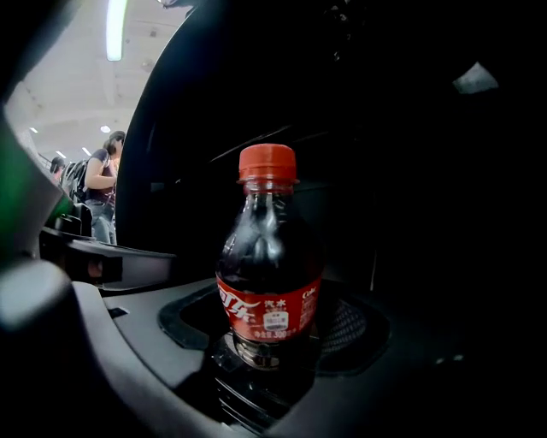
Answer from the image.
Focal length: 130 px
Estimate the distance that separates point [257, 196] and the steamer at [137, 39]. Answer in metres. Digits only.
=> not in frame
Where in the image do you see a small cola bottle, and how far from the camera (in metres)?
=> [268, 265], 0.052 meters
